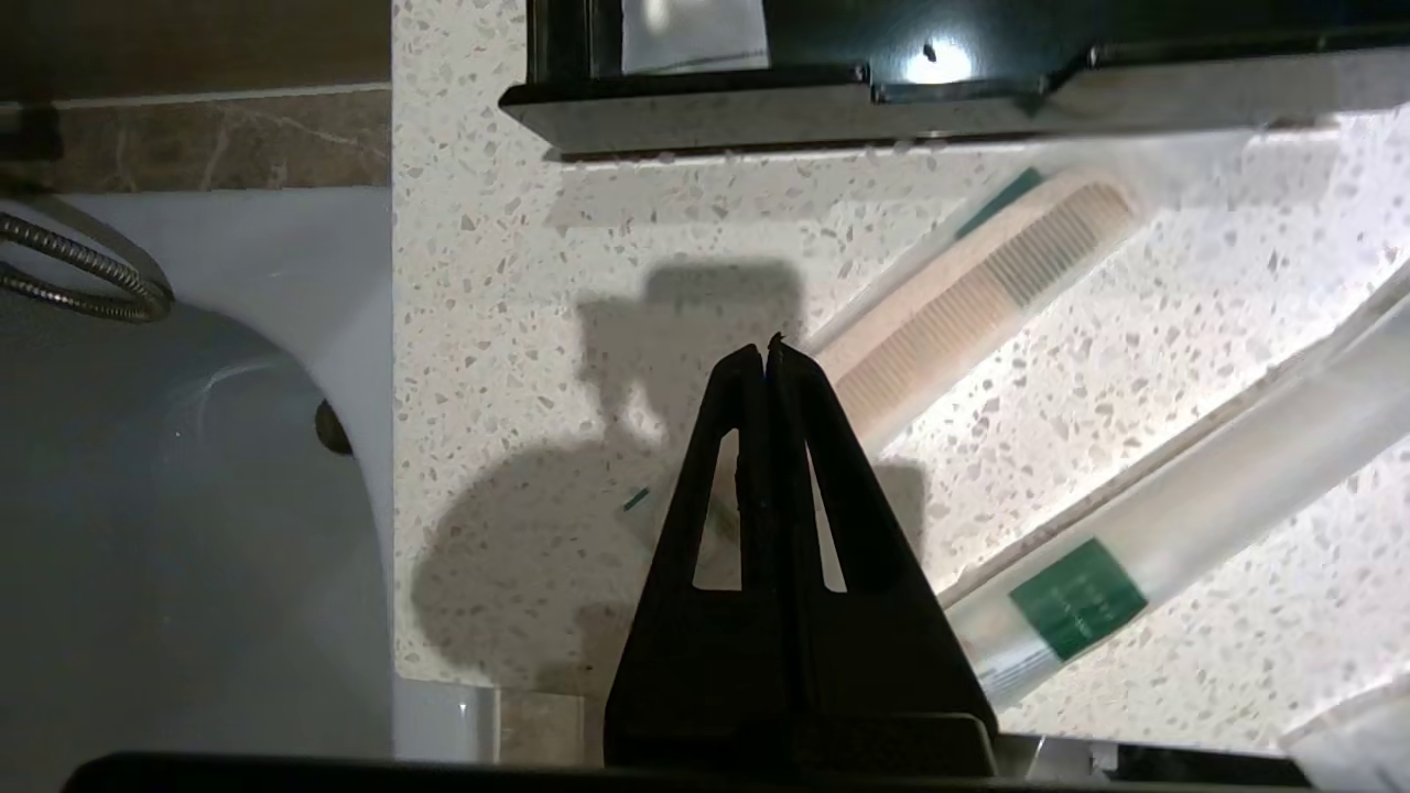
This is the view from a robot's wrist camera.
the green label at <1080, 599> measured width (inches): 1.1
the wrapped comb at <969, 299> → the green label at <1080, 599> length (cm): 8.5
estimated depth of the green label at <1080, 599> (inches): 7.4
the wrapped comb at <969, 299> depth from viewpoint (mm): 199
